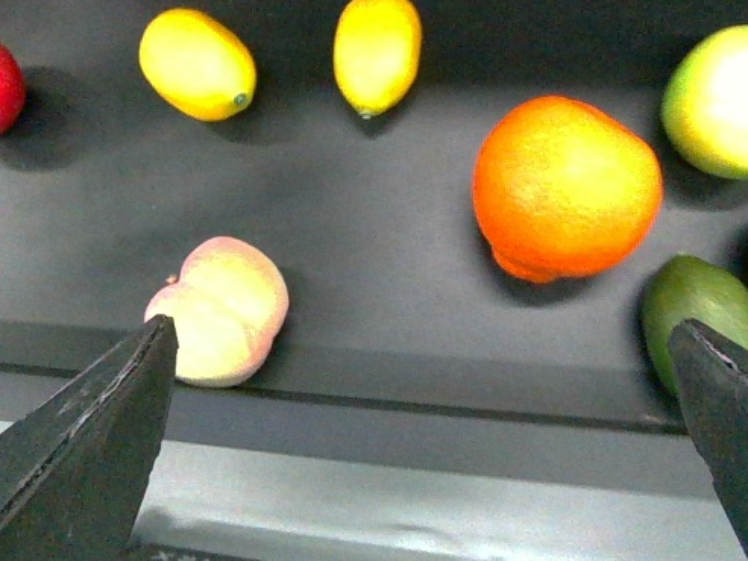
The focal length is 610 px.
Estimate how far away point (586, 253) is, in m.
0.294
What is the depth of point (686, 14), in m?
0.387
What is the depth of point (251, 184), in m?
0.399
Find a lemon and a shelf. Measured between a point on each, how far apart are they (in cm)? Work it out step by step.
Lemon: pixel (198, 65), depth ≈ 36.9 cm
Shelf: pixel (339, 228), depth ≈ 38.2 cm
Difference in the image plane ≈ 13.2 cm
Depth difference = 38.2 - 36.9 = 1.3 cm
Distance = √(difference in the image plane² + depth difference²) = √(13.2² + 1.3²) = 13.3 cm
